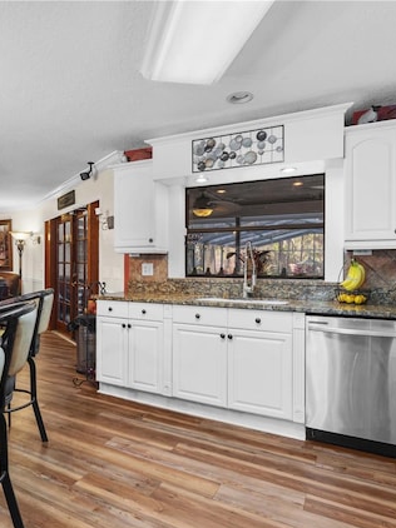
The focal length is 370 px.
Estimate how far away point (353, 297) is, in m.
2.753
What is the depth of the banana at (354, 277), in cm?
274.4
